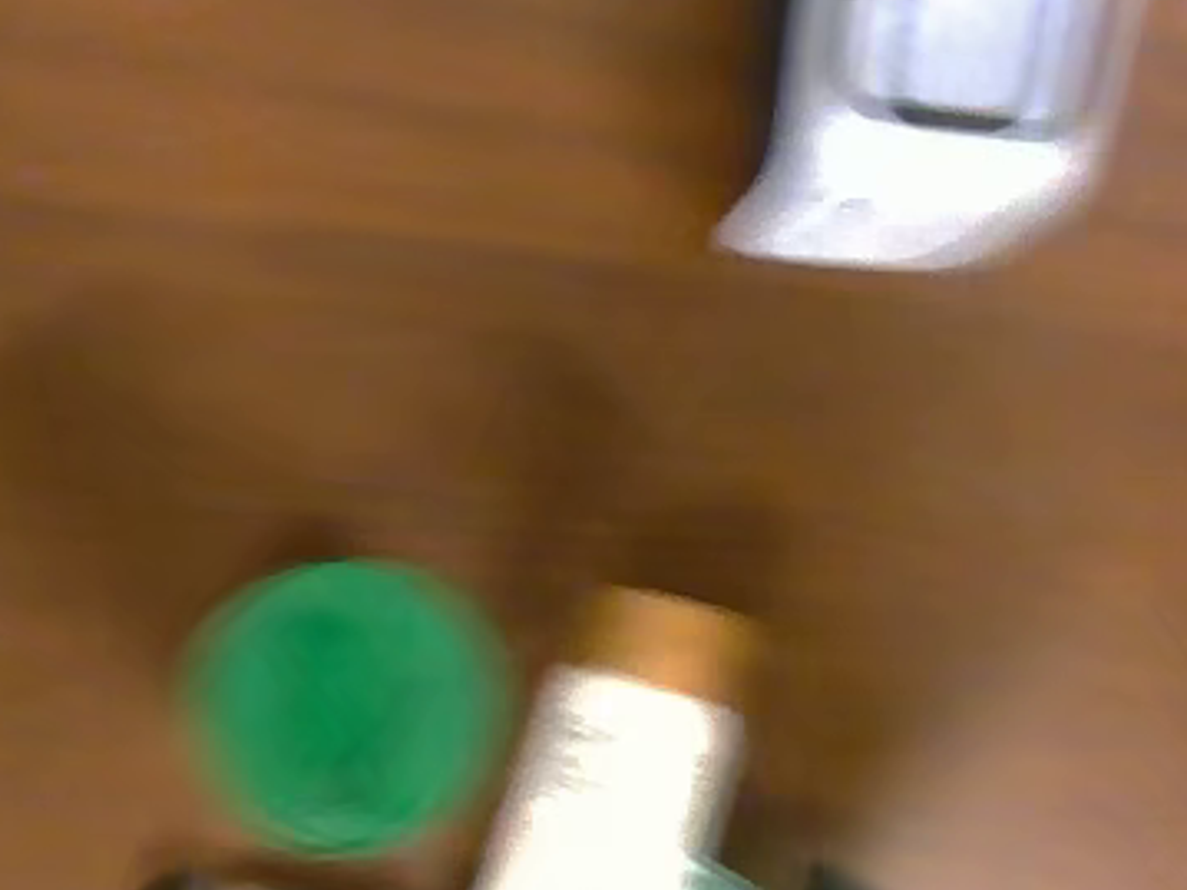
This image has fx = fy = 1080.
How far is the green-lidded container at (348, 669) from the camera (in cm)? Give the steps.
Physical size ≈ 6.6 cm
Edges: (285, 573), (415, 833)
Size in the image = √((415 - 285)² + (833 - 573)²) = 291 px
Depth = focal length · physical size / size in the image = 1080 · 6.6 / 291 = 24.5 cm
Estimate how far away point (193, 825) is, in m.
0.31
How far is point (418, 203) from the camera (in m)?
0.33
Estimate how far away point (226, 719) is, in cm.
23.3
